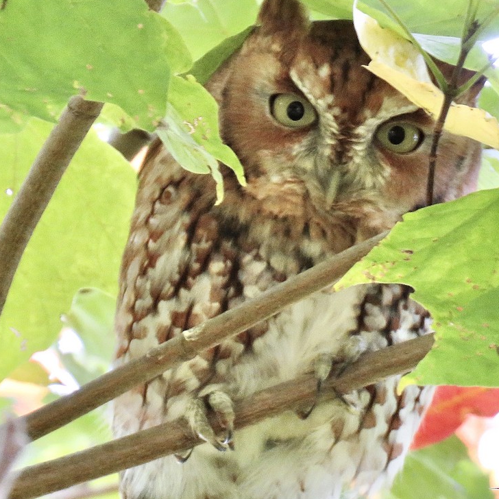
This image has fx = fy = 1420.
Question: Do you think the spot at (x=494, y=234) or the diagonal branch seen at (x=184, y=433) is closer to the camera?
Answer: the spot at (x=494, y=234)

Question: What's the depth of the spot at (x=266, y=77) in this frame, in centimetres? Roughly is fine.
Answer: approximately 53cm

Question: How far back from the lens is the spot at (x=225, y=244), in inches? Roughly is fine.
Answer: approximately 21in

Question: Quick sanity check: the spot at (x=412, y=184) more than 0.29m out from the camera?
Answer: yes

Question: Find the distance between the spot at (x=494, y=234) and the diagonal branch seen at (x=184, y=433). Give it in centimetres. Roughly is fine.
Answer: approximately 13cm

